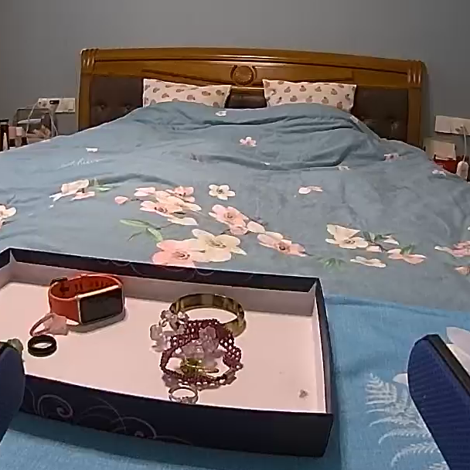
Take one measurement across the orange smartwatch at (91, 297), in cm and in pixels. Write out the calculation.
True size: about 6.3 cm
Opposite edges: (48, 305), (122, 293)
Size in the image = sqrt((122 - 48)^2 + (305 - 293)^2) = 75 px
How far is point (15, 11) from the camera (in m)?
2.555
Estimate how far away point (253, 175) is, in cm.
130.5
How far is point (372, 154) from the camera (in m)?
1.813
